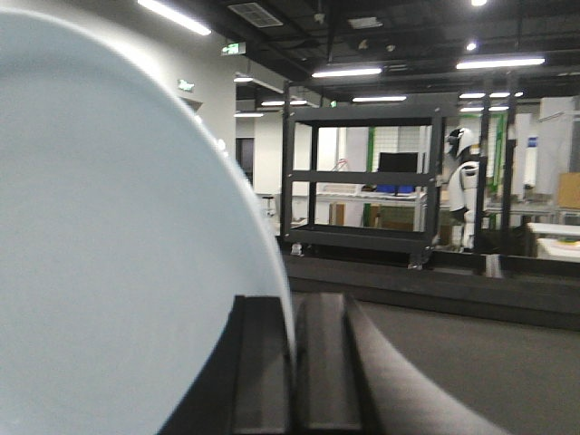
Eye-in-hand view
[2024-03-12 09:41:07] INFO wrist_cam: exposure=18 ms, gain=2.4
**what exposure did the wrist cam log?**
18 ms

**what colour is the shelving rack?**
black or very dark grey

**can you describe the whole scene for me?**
it's a large indoor workspace, maybe a lab or workshop, with a dark ceiling and long strip lights. a big, pale, rounded object fills the left side up close, with dark gripper parts at the bottom. further back there's a dark shelving rack, some tables with a monitor and boxes, and a white robot-like figure.

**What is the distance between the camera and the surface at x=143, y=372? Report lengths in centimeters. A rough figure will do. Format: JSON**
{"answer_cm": 14}

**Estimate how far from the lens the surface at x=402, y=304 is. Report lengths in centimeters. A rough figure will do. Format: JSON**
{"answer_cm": 114}

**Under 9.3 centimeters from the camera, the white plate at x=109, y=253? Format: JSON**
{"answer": false}

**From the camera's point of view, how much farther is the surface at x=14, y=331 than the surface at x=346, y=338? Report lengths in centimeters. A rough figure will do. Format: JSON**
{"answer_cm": 5}

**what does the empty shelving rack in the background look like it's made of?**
it looks like it's made of dark painted metal.

